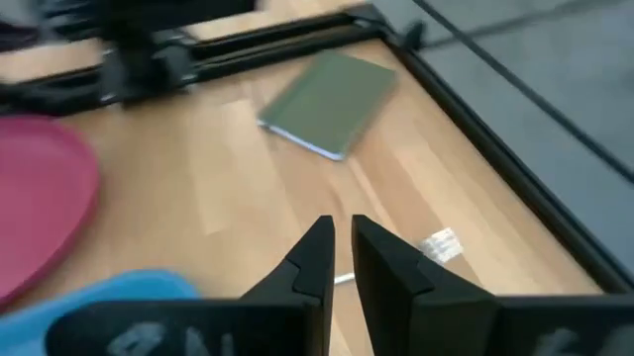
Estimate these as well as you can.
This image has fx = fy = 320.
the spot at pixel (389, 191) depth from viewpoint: 35.8 cm
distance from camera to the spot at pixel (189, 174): 39.3 cm
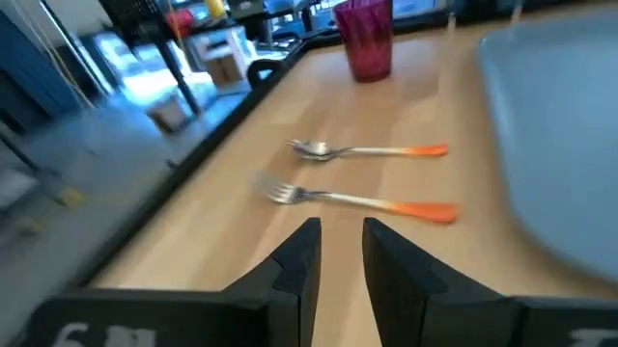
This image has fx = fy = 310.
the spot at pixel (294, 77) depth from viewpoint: 59.0 cm
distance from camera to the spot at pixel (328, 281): 23.4 cm
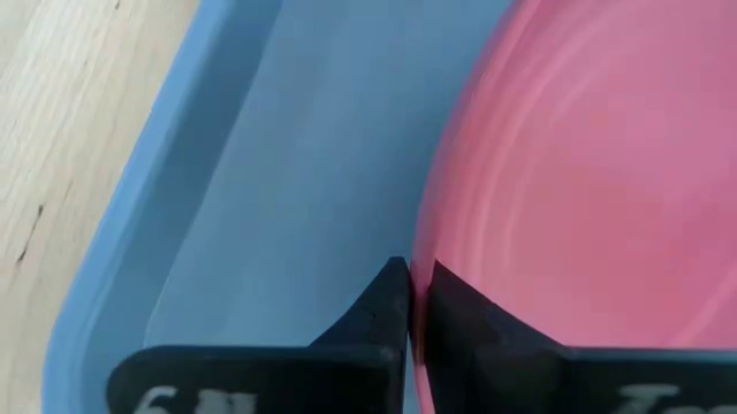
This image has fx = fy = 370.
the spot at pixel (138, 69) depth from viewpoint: 14.3 cm
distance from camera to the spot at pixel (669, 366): 3.4 cm
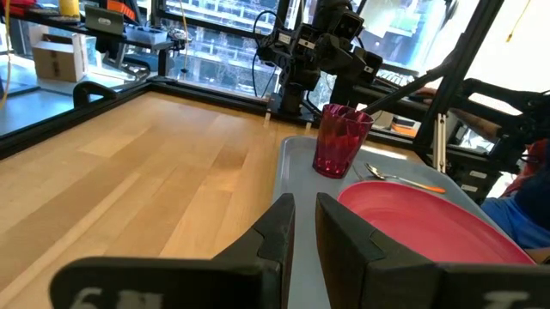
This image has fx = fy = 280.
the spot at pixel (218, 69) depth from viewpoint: 305.3 cm
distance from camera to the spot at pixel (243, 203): 36.9 cm
